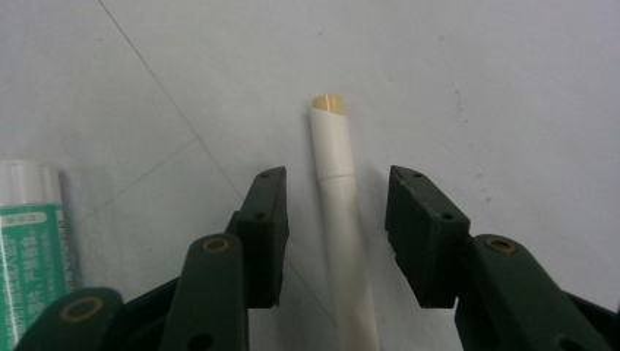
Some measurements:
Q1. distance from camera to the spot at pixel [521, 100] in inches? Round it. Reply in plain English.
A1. The z-distance from the camera to the spot at pixel [521, 100] is 5 in.

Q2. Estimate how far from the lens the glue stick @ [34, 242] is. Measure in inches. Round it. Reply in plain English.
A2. Looking through the camera, the glue stick @ [34, 242] is about 4 in away.

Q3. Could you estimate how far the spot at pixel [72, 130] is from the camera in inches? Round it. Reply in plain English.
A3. From the lens, the spot at pixel [72, 130] is about 5 in away.

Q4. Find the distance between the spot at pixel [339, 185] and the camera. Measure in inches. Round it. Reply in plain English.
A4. The spot at pixel [339, 185] lies at roughly 4 in from the camera.

